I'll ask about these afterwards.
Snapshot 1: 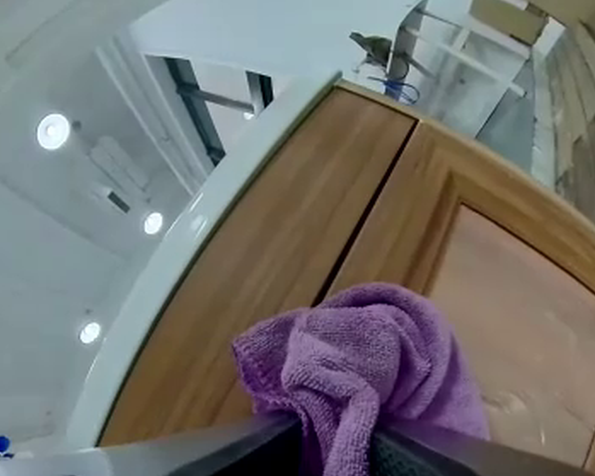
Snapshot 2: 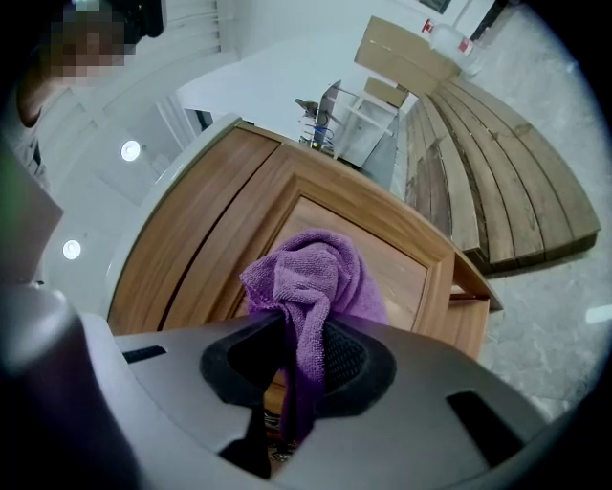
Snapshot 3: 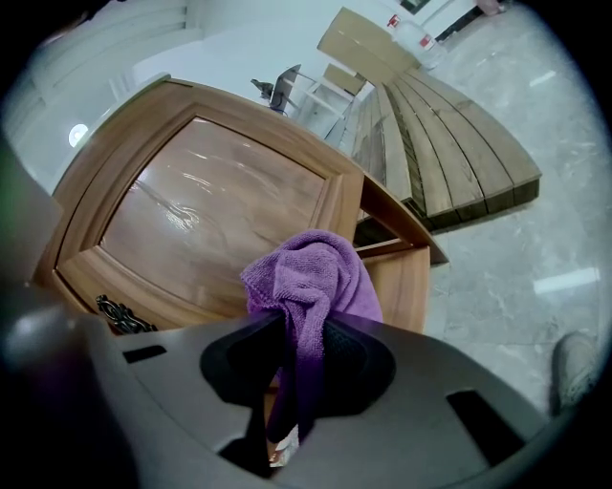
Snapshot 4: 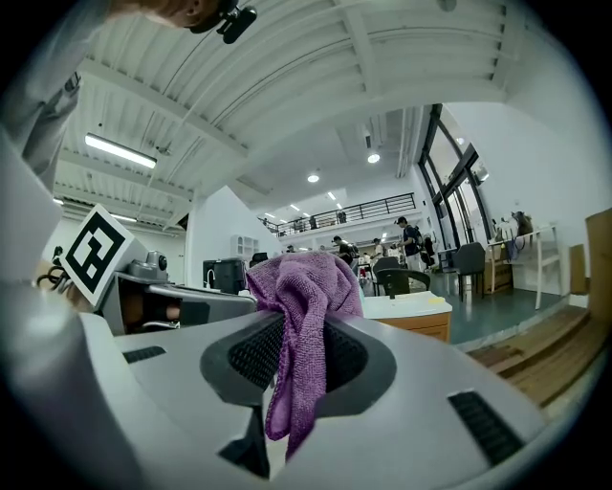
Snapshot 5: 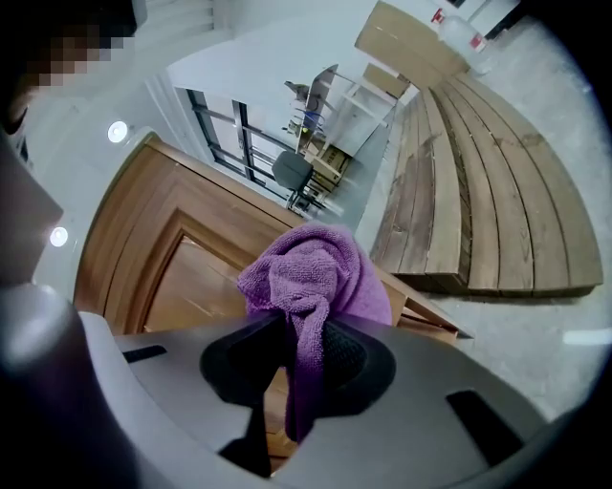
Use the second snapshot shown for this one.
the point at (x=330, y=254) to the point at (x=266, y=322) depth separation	2.9cm.
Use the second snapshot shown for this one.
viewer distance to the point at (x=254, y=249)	11.8cm.
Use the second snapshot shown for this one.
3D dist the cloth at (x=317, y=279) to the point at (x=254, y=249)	5.8cm.
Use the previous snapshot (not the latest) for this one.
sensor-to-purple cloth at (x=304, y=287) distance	9.2cm.
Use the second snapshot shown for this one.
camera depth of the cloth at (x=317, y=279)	9.4cm.
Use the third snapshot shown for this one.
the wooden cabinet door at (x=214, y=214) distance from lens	11.0cm.
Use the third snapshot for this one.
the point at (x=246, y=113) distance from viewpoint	13.3cm.
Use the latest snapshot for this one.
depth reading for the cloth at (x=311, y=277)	9.1cm.
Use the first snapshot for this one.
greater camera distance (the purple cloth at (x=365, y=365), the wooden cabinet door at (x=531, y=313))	The wooden cabinet door.
